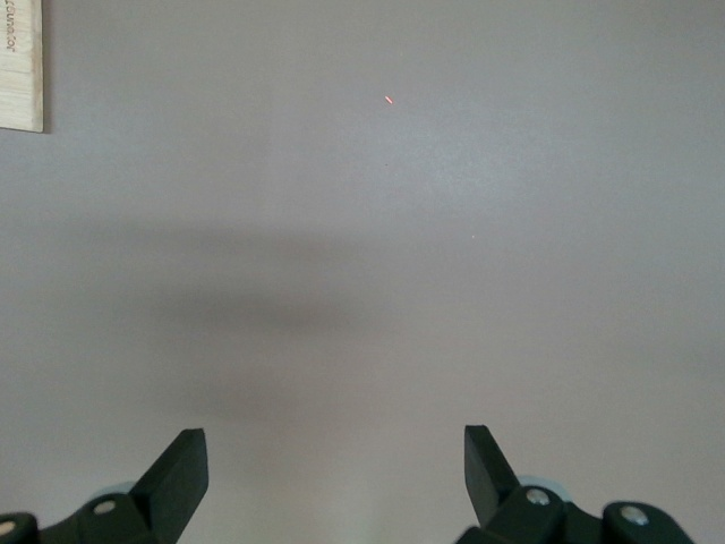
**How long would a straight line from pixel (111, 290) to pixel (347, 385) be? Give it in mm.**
331

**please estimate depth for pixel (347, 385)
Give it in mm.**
584

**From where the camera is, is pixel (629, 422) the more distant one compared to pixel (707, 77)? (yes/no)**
yes

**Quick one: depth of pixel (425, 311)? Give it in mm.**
564

